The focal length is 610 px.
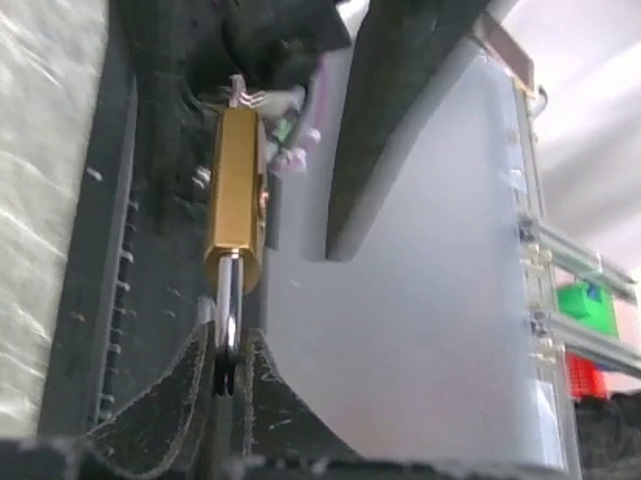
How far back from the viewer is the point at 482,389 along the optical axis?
2.041 ft

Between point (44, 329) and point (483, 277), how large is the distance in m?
0.486

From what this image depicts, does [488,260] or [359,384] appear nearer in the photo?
[359,384]

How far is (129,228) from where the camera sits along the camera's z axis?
0.398 meters

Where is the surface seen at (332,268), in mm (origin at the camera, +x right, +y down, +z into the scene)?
(9, 25, 520)

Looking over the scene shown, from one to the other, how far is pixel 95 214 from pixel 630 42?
3.061ft

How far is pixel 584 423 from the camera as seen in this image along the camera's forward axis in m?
0.798

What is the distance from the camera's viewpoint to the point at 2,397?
12.22 inches

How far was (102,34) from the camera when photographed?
0.431 m

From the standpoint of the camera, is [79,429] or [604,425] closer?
[79,429]

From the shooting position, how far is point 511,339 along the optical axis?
2.262 ft

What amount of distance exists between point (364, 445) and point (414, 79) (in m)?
0.408

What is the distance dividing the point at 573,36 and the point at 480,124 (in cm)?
32.0

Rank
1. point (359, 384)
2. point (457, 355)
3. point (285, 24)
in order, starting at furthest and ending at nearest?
point (457, 355) > point (359, 384) > point (285, 24)

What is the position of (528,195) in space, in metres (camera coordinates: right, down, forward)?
(0.270, -0.057, 0.828)

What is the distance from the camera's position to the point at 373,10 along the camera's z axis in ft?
0.431

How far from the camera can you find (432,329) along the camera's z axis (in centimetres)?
59.4

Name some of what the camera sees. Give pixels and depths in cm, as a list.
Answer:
- steel shackle (228, 324): 12.0 cm
